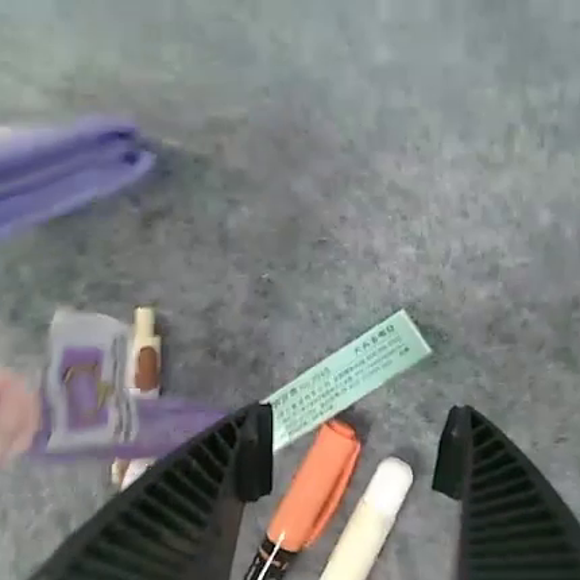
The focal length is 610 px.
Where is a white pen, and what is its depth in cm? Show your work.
Position in the image: (347, 573)
Edge pixels: (333, 548), (372, 568)
Apparent size = sqrt((372 - 333)^2 + (568 - 548)^2) = 44 px
Actual size ≈ 1.3 cm
Depth = focal length * actual size / apparent size = 610 * 1.3 / 44 = 18.0 cm
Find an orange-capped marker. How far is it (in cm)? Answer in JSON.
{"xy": [309, 501], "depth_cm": 18.6}
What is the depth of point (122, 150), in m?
0.215
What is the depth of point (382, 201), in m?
0.209
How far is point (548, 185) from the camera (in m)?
0.199
